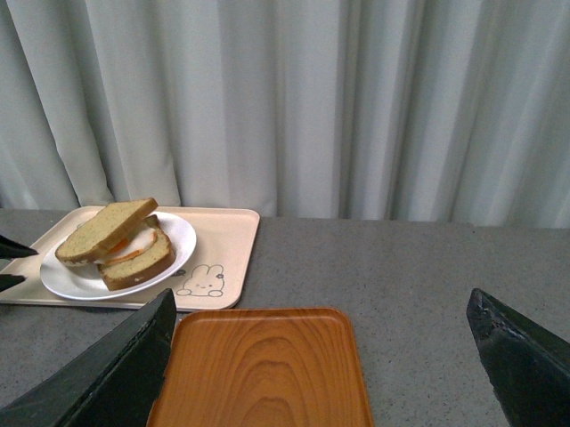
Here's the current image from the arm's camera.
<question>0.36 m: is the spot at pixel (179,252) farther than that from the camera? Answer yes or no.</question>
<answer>Yes</answer>
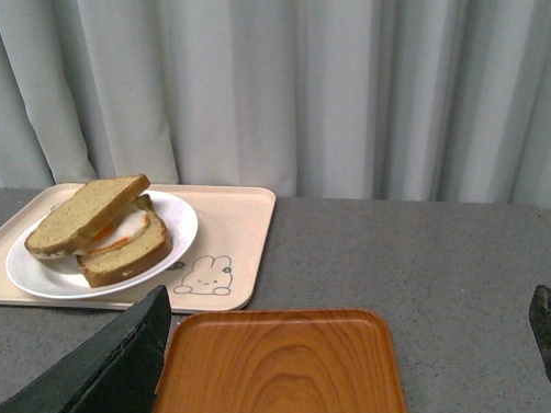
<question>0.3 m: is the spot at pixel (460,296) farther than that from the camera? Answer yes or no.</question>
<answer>Yes</answer>
